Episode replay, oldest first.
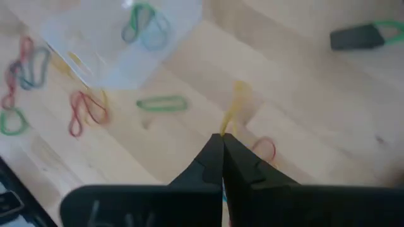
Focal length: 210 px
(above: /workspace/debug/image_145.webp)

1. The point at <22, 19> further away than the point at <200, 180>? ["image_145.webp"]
yes
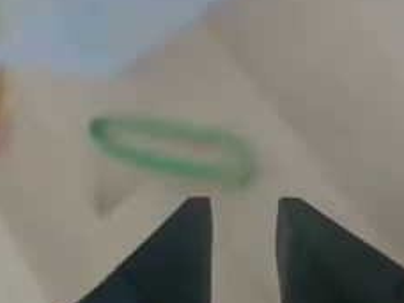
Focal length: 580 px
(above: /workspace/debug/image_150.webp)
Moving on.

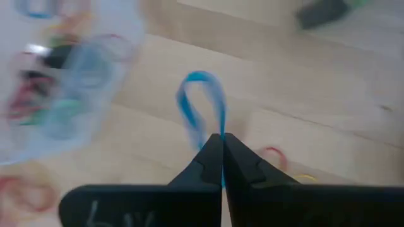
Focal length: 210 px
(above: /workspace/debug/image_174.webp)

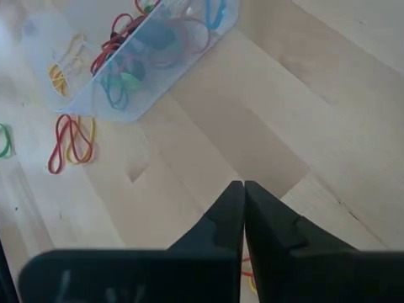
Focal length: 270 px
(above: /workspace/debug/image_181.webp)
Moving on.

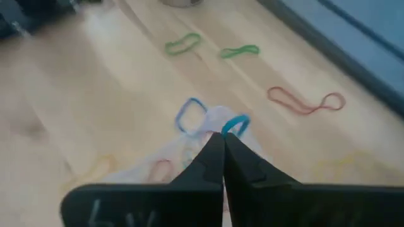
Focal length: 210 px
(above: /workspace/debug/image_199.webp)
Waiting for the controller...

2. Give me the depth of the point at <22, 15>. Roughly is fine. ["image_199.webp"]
15 inches
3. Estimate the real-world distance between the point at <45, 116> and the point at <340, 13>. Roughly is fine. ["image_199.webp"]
24 inches
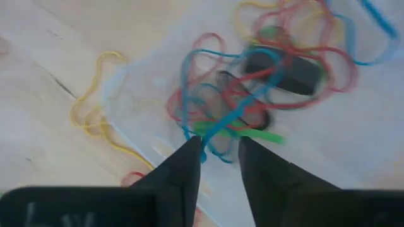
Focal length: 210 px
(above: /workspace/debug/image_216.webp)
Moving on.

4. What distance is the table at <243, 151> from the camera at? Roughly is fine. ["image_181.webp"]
9 inches
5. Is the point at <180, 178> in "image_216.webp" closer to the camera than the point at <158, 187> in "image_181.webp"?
yes
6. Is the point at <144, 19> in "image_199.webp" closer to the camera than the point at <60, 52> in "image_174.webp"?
no
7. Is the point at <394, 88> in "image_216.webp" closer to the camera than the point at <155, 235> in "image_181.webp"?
yes
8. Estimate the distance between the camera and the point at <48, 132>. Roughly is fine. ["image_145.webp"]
14 inches
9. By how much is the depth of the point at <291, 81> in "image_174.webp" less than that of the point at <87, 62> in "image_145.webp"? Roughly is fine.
5 inches
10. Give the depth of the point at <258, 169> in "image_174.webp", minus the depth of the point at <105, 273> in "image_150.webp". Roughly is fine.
-8 inches
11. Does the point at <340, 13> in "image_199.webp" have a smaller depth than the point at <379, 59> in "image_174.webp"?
no
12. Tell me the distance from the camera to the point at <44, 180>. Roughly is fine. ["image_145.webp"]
14 inches
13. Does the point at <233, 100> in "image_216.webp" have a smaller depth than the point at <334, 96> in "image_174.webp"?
yes
